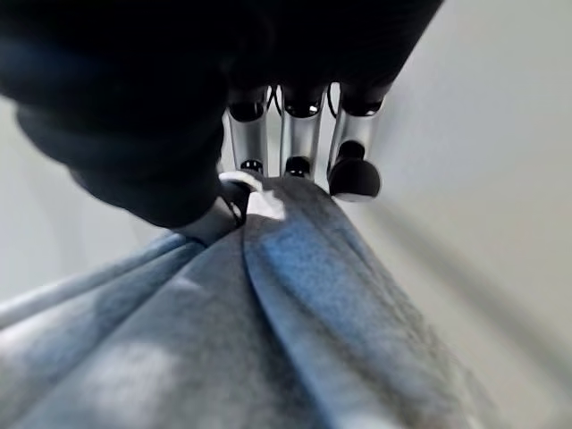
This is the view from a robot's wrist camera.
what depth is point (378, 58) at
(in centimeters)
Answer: Roughly 7.8cm from the viewpoint.
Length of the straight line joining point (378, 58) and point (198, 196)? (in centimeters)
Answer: approx 6.3cm
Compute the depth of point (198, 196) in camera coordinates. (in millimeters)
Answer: Roughly 80mm.
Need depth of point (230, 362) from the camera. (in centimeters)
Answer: I'd say 6.6cm.
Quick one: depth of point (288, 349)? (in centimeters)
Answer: It's 7.1cm away.
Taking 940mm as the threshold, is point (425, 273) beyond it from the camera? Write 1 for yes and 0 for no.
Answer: 0
